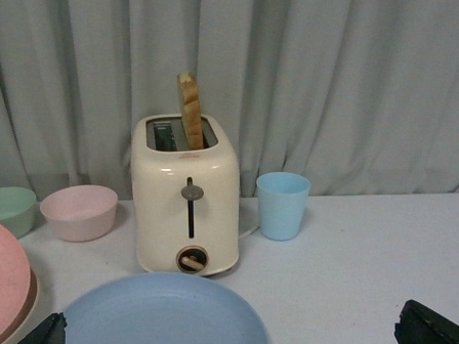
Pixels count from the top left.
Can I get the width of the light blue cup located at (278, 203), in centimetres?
6.5cm
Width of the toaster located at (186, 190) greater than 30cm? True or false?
false
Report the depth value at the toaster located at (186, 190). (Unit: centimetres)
44.8cm
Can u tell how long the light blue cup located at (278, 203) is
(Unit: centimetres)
10.5cm
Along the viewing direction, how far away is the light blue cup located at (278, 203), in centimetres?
57.9cm
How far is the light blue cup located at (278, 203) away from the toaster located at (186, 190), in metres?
0.185m
